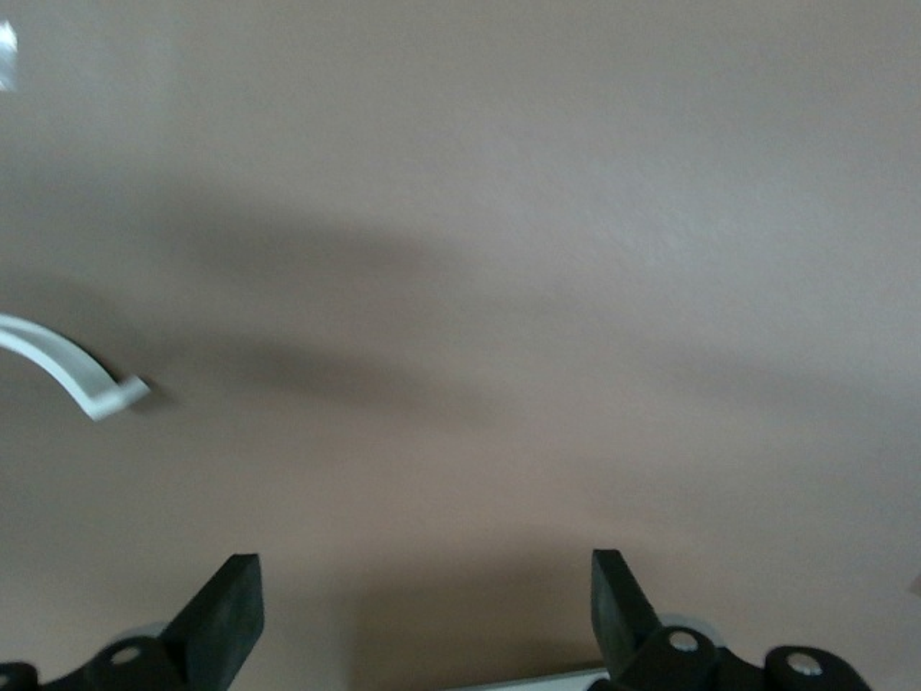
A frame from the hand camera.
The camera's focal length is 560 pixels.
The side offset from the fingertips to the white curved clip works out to 22.1 cm left.
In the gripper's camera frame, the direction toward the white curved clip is up.
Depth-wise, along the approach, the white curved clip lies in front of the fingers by 15.7 cm.
